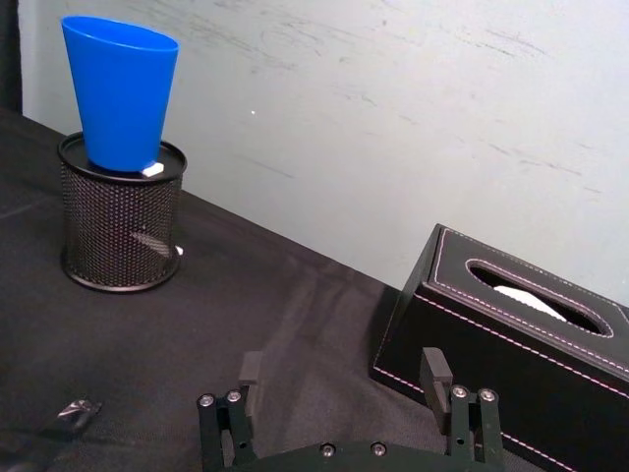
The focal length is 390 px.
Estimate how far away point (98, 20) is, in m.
0.241
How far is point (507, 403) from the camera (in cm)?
26.8
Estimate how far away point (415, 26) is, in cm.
58.5
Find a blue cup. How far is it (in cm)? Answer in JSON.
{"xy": [121, 61], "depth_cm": 20.9}
